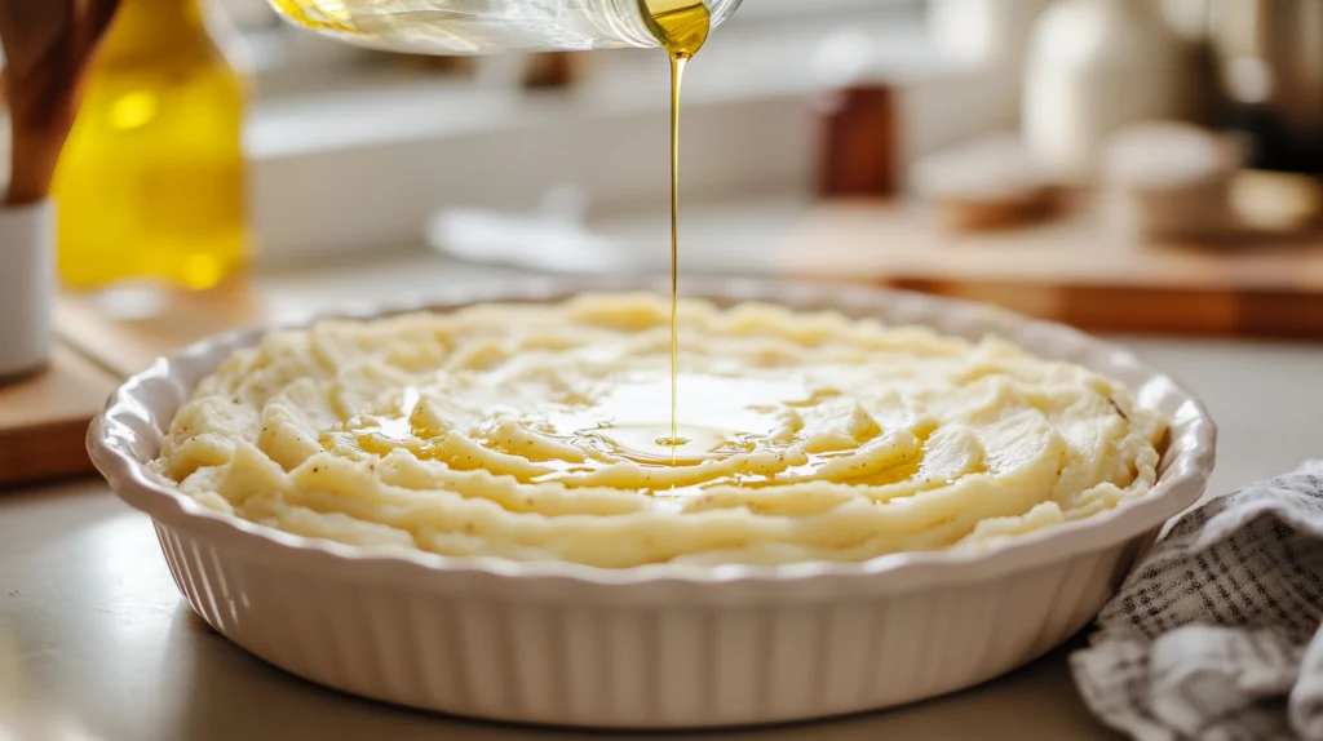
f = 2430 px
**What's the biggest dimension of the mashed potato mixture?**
26.1 centimetres

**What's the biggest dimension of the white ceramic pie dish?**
23.5 centimetres

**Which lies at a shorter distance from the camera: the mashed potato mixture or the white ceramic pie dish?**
The white ceramic pie dish

